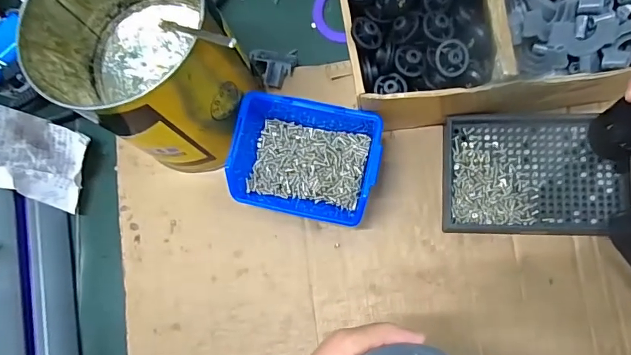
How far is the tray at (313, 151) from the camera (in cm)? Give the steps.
Edge pixels: (231, 142), (378, 175)
True size: about 11.9 cm
Size in the image = sqrt((378 - 231)^2 + (175 - 142)^2) = 151 px
Focal length: about 430 px
Depth = focal length * true size / size in the image = 430 * 11.9 / 151 = 33.9 cm
